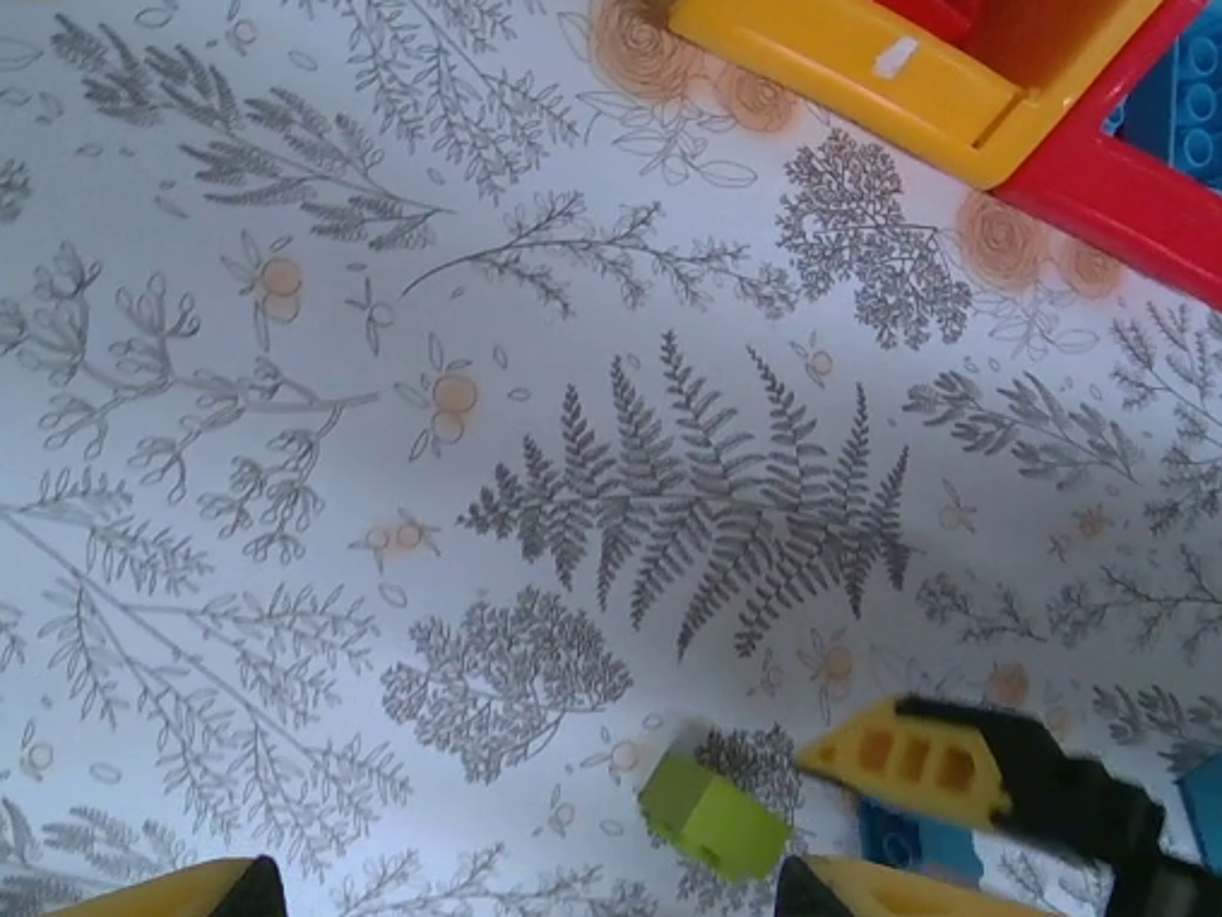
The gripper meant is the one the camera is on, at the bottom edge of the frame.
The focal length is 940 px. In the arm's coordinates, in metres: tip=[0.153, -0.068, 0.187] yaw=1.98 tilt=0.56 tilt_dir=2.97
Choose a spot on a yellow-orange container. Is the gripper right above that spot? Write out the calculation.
Yellow-orange container: at (973, 109)
Going straight down, the gripper lands at: (322, 686)
Error right in the image ≈ 0.190 m
Error up in the image ≈ 0.168 m
Image right, in the arm's axes = (cos(yaw), sin(yaw)) = (cos(1.98), sin(1.98)) = (-0.398, 0.917)
Image up, in the arm's axes = (-sin(yaw), cos(yaw)) = (-0.917, -0.398)
Move = error right · image right + error up · image up = 0.190 · (-0.398, 0.917) + 0.168 · (-0.917, -0.398) = (-0.230, 0.107) m
Goal = tip + move = (0.153, -0.068) + (-0.230, 0.107) = (-0.077, 0.039) m
Length of the move = √((-0.230)² + 0.107²) = 0.254 m
Lined up (within 0.02 m)? 0.254 ≥ 0.02, so no
